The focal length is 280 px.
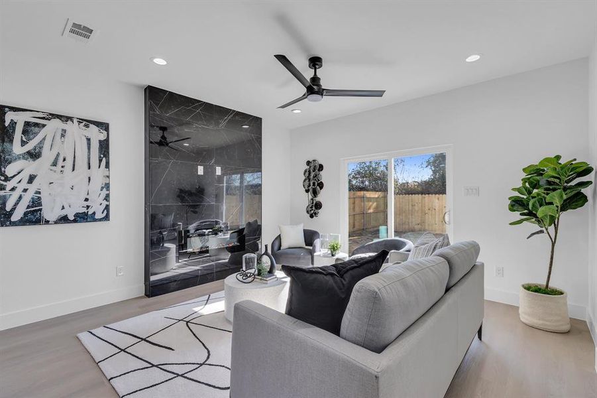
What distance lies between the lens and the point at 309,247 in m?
4.66

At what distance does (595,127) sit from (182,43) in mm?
3769

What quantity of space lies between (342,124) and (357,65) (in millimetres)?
1897

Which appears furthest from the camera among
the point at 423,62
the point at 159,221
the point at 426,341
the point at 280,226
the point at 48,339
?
the point at 280,226

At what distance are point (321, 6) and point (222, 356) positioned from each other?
2.76 meters

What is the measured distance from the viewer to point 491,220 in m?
3.34

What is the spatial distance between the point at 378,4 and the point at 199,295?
11.7ft

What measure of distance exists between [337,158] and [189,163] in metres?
2.47

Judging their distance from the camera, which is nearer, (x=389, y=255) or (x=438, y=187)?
(x=389, y=255)

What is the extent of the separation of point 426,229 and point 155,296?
146 inches

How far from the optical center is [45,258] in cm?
285

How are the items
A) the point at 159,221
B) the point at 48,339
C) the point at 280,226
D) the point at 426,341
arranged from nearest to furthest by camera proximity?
the point at 426,341, the point at 48,339, the point at 159,221, the point at 280,226

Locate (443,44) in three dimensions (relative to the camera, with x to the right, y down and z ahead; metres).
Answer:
(1.34, -1.43, 2.57)

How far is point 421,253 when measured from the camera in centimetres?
245

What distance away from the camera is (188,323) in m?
2.67

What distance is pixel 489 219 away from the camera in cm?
335

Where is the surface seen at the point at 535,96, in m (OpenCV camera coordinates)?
(2.64, -1.14, 3.09)

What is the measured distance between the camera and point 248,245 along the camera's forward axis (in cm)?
473

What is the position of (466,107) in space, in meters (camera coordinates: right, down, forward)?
(2.14, -1.16, 3.54)

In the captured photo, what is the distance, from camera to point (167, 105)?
12.0 feet

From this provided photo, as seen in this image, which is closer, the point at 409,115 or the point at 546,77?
the point at 546,77

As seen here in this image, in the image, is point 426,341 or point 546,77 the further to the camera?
point 546,77

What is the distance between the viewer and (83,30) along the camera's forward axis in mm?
2367
